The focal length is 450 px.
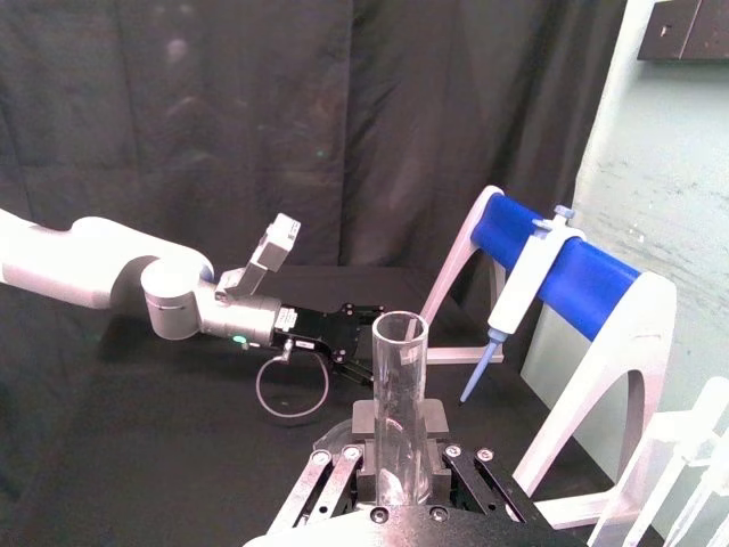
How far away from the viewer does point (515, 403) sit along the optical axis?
629mm

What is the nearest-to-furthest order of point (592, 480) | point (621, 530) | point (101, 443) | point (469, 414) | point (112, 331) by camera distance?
point (621, 530), point (101, 443), point (592, 480), point (469, 414), point (112, 331)

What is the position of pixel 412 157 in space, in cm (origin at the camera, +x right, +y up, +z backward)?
(10.0, 23.8, -91.7)

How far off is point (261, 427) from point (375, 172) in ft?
1.893

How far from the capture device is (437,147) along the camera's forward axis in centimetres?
91.1

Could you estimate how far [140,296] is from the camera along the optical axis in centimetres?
52.7

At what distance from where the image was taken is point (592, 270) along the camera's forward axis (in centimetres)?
40.1

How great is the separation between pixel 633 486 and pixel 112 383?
56.8cm

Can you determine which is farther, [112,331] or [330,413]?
[112,331]

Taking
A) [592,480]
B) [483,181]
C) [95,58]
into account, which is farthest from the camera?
[483,181]

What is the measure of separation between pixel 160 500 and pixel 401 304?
0.528 m

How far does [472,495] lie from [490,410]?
53.0cm

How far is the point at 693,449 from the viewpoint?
0.308 m

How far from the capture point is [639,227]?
0.814m

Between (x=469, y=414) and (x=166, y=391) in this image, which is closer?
(x=166, y=391)

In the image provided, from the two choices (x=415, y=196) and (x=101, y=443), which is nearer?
(x=101, y=443)

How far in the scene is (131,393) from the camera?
54.5 centimetres

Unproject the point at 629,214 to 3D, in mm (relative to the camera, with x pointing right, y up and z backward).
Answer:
(499, 112, -836)

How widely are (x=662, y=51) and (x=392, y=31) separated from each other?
45.0 cm

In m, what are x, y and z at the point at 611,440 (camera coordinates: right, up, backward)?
(0.500, -0.336, -0.898)

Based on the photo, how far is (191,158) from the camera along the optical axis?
82.1 centimetres

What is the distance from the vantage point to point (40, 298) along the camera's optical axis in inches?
35.29

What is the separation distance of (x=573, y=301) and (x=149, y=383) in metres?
0.503
